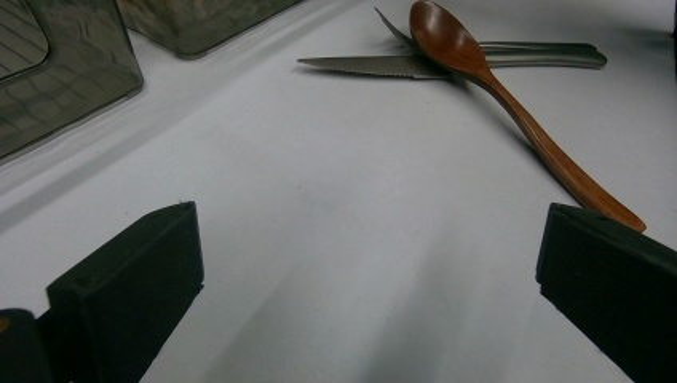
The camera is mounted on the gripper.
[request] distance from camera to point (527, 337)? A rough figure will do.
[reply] 13 centimetres
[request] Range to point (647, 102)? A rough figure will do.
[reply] 24 centimetres
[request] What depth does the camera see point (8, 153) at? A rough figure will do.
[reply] 14 centimetres
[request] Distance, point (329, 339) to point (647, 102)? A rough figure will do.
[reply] 27 centimetres
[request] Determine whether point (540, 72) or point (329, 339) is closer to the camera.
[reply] point (329, 339)
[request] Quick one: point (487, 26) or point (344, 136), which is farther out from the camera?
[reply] point (487, 26)
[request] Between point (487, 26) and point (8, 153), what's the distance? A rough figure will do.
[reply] 32 centimetres
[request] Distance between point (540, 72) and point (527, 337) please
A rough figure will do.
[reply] 19 centimetres
